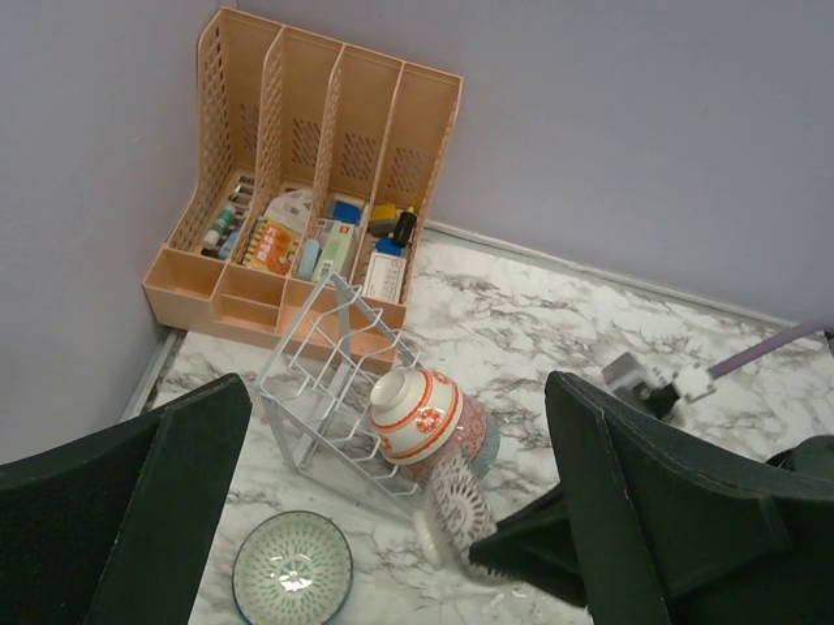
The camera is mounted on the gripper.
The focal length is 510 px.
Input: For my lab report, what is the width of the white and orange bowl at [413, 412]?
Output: about 89 mm
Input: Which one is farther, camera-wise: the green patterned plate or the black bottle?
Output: the black bottle
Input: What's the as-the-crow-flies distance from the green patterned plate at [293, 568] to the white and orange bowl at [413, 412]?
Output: about 227 mm
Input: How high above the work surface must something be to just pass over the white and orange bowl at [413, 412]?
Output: about 184 mm
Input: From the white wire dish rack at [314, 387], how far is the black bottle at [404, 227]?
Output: about 305 mm
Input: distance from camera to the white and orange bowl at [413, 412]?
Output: about 509 mm
